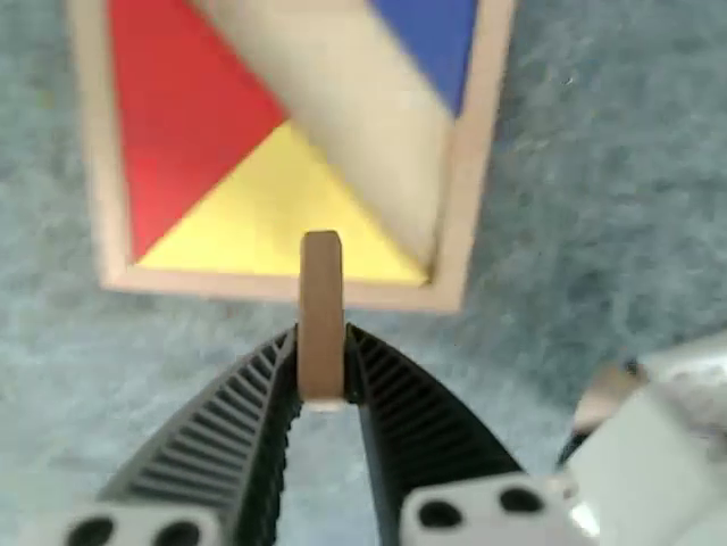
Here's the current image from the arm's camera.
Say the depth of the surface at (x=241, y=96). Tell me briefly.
Roughly 5.9 in.

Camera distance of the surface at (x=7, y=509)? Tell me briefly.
8.8 in from the camera.

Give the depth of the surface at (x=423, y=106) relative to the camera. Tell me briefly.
About 6.0 in.

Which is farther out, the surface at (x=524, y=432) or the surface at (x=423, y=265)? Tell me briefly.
The surface at (x=524, y=432) is further.

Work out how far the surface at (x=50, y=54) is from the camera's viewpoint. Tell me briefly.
The surface at (x=50, y=54) sits about 5.8 in away.

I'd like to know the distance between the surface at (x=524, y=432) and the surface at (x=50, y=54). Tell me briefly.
I'd say 8.2 in.

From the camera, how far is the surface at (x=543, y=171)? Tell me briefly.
6.3 in.

